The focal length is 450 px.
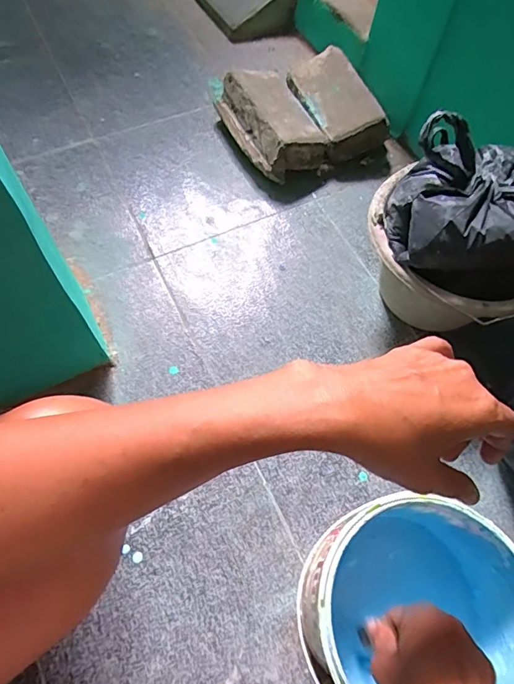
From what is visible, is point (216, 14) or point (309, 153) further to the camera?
point (216, 14)

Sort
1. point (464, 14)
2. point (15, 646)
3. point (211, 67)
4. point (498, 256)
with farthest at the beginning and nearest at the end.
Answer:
point (211, 67)
point (464, 14)
point (498, 256)
point (15, 646)

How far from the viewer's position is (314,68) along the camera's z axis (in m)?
0.83

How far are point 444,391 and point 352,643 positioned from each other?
13.54 inches

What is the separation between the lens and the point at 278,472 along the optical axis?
58.8 cm

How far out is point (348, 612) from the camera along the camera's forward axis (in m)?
0.46

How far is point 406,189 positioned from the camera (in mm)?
544

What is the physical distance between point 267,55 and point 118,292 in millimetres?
655

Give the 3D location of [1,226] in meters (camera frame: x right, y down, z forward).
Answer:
(-0.227, -0.103, 0.401)

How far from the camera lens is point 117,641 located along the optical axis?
0.49 metres

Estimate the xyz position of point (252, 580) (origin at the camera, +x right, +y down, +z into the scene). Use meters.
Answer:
(-0.005, 0.279, 0.526)

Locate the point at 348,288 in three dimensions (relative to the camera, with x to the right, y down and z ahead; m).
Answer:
(0.145, -0.085, 0.712)

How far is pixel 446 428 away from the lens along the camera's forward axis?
0.23 meters

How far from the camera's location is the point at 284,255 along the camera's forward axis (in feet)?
2.42

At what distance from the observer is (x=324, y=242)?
0.75 m

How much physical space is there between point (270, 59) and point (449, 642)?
106.3cm

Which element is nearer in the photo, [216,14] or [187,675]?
[187,675]

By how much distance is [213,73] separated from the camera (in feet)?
3.08

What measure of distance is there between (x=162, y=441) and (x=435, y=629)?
0.856 feet

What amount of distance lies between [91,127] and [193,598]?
810 millimetres

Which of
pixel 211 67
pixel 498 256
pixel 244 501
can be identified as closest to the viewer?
pixel 498 256

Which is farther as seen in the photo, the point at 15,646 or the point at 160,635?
the point at 160,635

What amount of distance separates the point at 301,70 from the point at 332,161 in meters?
0.19
